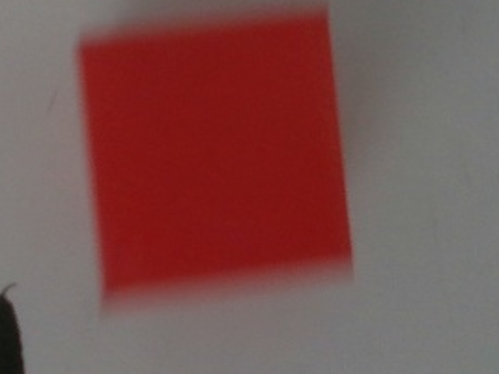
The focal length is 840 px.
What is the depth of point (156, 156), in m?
0.160
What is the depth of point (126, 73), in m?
0.160
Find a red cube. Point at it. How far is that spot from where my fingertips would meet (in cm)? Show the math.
Where the fingertips would meet: pixel (288, 340), depth ≈ 11.9 cm
Red cube: pixel (212, 152), depth ≈ 16.1 cm
Forward = object depth − fingertip depth = 16.1 − 11.9 = 4.2 cm
Right of the fingertips ≈ -1.3 cm
Down from the fingertips ≈ -2.6 cm
Distance = √(forward² + right² + down²) = √(4.2² + (-1.3)² + (-2.6)²) = 5.1 cm
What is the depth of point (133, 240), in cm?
16.2
